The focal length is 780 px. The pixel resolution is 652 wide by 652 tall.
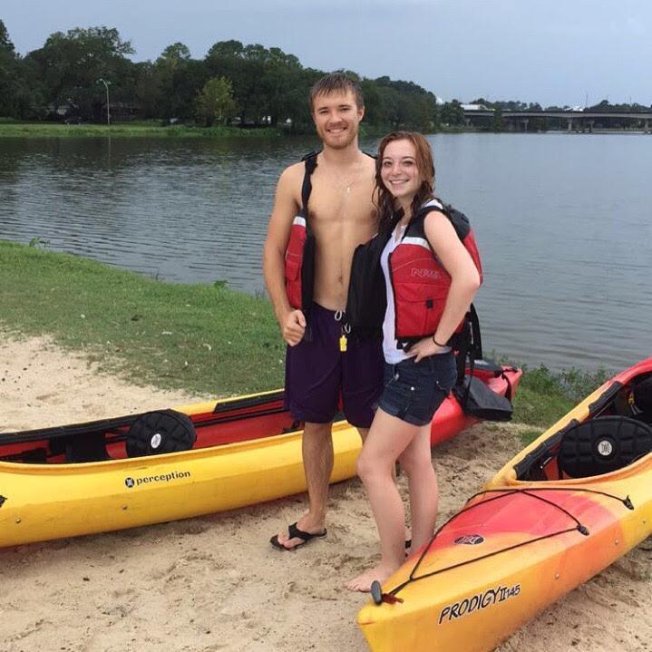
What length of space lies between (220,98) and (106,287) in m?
65.6

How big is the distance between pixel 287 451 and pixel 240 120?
76.9 meters

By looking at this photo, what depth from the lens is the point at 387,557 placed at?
3279 mm

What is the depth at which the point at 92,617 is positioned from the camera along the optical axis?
328 centimetres

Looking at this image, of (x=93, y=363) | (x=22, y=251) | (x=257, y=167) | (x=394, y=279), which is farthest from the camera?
(x=257, y=167)

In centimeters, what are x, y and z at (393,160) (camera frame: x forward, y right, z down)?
(292, 25, -61)

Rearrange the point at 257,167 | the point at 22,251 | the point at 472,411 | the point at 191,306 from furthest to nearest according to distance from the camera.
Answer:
the point at 257,167 > the point at 22,251 > the point at 191,306 > the point at 472,411

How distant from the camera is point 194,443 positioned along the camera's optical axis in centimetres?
450

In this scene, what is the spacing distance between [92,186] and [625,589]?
25.2 metres

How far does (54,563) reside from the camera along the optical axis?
3.74 metres

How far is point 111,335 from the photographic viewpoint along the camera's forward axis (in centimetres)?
729

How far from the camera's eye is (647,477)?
12.5 ft

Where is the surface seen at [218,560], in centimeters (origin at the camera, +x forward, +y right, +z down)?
(375, -52, 112)

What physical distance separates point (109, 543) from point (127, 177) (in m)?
27.1

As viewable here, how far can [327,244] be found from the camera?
3270 mm

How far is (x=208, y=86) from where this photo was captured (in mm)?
72125

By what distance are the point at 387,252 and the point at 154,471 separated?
5.89ft

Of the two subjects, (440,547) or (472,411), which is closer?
(440,547)

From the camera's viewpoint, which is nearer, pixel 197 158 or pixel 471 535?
pixel 471 535

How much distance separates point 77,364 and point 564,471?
412 centimetres

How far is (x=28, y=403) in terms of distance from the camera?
5.70 metres

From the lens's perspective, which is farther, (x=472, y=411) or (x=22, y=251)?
(x=22, y=251)

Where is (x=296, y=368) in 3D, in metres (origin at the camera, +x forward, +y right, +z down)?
(3.42, -0.13, 0.19)
